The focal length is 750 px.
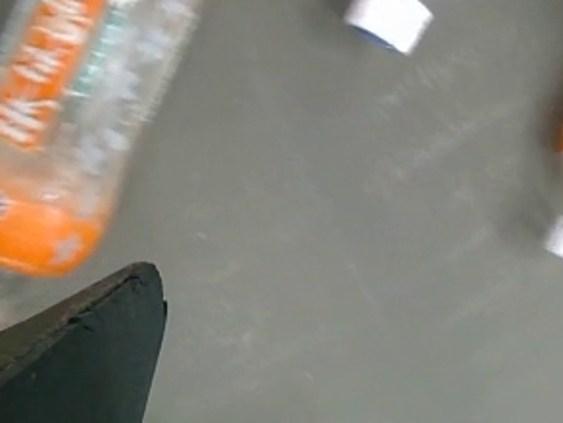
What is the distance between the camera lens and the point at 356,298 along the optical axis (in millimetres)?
369

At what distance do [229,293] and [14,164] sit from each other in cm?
12.2

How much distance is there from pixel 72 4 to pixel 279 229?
0.139m

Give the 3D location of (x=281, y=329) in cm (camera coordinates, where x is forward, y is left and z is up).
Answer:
(36.5, -0.1, -5.6)

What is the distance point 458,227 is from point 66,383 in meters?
0.287

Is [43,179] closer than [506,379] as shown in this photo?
Yes

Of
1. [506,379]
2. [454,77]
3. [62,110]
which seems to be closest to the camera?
[62,110]

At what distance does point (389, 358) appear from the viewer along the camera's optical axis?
378 millimetres

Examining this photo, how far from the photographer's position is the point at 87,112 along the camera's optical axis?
27.5cm

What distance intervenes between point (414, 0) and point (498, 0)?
70 mm

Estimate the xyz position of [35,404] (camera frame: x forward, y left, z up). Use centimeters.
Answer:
(10.3, 3.2, -2.5)

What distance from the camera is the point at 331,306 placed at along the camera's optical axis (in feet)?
1.206

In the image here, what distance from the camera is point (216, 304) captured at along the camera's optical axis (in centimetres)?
35.7

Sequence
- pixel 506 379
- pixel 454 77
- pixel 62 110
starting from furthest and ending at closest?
pixel 506 379 → pixel 454 77 → pixel 62 110

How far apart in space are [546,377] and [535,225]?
86 mm

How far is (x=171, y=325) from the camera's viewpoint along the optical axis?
1.166 ft

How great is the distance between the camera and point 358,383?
0.377 meters

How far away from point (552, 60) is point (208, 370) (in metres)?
0.227

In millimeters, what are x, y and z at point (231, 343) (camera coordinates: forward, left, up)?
(362, 23, -62)

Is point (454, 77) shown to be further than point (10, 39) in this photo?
Yes

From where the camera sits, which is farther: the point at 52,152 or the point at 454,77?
the point at 454,77

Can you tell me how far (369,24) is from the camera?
0.305m

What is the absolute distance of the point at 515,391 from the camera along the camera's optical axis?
1.294 ft
